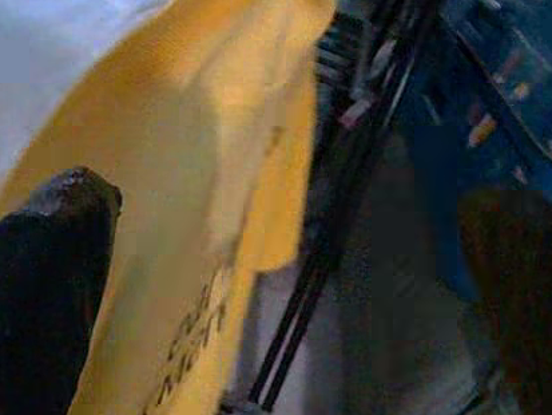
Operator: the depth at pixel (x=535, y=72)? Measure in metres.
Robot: 0.562
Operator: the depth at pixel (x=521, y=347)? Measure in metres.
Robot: 0.087
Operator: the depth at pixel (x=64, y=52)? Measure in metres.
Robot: 0.277
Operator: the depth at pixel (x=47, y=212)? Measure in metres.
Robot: 0.075
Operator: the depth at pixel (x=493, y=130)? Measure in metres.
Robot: 0.602
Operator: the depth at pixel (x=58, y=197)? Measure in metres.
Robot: 0.080
